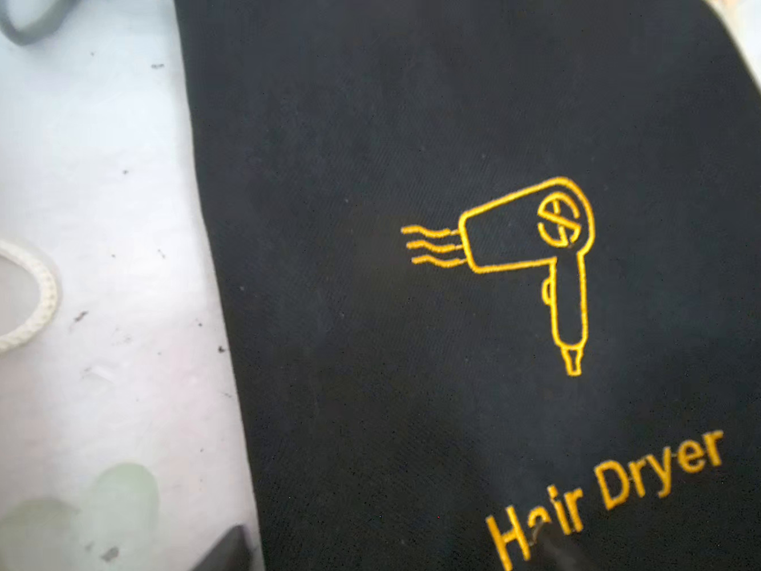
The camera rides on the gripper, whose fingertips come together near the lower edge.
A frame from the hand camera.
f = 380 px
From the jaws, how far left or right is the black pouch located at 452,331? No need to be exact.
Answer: right 2 cm
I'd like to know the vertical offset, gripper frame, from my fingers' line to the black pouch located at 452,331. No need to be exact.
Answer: up 3 cm
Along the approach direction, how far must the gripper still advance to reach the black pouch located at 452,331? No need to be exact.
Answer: about 5 cm
